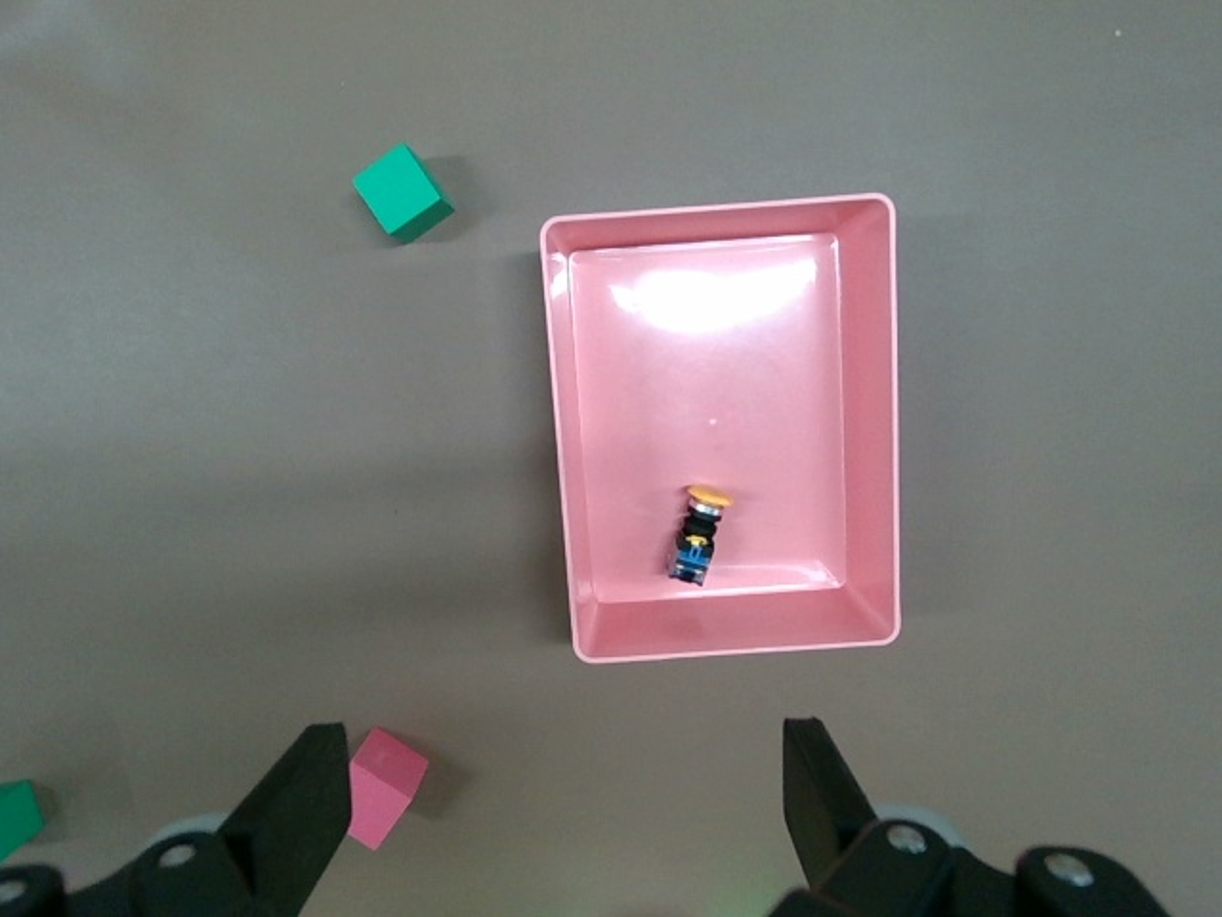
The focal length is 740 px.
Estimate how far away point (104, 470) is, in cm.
63.3
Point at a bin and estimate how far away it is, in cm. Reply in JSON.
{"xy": [569, 480], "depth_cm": 55.8}
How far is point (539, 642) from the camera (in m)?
0.65
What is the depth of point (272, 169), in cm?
59.1
